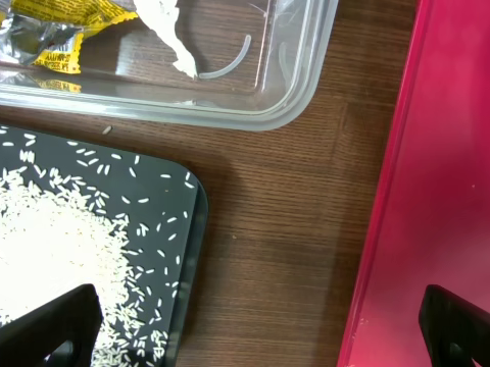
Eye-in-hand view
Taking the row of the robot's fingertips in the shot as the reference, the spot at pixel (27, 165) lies above it.
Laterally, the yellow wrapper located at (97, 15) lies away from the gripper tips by 0.087 m left.
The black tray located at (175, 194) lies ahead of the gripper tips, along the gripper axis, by 0.119 m.
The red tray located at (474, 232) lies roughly 0.214 m from the fingertips.
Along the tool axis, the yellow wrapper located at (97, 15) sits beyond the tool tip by 0.125 m.
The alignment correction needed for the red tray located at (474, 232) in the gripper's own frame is 0.155 m right and 0.066 m down.
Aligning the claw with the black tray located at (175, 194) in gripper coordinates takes 0.056 m left and 0.027 m down.
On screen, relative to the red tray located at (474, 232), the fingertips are lower.
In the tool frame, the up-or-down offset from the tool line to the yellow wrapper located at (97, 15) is 0.076 m up.
